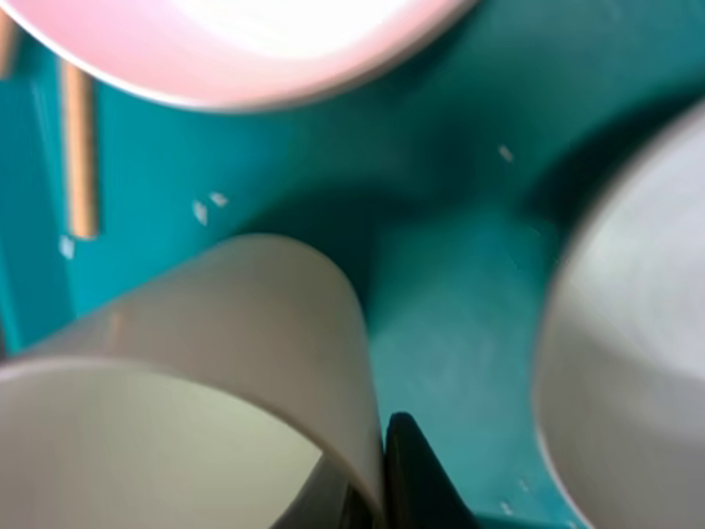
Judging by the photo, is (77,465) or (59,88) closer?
(77,465)

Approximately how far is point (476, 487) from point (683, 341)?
79 millimetres

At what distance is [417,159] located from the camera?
12.6cm

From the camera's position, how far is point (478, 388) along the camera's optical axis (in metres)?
0.145

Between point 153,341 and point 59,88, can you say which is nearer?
point 153,341

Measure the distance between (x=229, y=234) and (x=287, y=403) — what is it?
8.8 cm

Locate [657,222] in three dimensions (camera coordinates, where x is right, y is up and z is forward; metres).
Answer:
(0.074, 0.010, 0.111)

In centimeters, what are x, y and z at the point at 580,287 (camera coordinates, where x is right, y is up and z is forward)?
(5.8, -0.6, 11.7)

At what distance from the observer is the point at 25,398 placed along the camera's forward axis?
0.302ft

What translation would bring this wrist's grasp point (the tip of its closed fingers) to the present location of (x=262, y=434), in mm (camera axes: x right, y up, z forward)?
(-28, -9, 29)

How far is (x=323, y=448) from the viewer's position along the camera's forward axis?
6.7 cm

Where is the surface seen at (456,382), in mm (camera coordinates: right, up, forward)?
(32, -37, 146)

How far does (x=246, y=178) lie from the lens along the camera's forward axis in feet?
0.456

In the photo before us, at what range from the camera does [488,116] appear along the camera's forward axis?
11.9 cm

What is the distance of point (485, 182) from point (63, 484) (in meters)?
0.117

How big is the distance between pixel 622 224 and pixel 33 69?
6.57 inches

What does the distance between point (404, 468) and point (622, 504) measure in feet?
0.228

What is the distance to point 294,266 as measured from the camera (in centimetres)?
12.1

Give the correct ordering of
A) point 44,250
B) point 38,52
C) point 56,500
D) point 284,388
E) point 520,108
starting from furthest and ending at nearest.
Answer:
1. point 44,250
2. point 38,52
3. point 520,108
4. point 56,500
5. point 284,388

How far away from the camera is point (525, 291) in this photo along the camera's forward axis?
0.132 m

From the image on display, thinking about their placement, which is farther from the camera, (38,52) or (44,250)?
(44,250)

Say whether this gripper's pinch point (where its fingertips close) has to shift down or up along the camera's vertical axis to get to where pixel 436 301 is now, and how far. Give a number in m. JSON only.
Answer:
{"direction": "up", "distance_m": 0.023}

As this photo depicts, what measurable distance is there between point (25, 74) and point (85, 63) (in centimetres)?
7.5

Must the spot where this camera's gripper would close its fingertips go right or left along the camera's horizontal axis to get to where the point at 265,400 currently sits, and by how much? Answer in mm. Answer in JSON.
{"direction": "left", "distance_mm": 17}

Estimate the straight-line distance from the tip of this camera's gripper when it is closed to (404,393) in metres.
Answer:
0.058

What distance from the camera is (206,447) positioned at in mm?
119

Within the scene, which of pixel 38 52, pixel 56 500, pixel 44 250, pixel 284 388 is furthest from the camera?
pixel 44 250
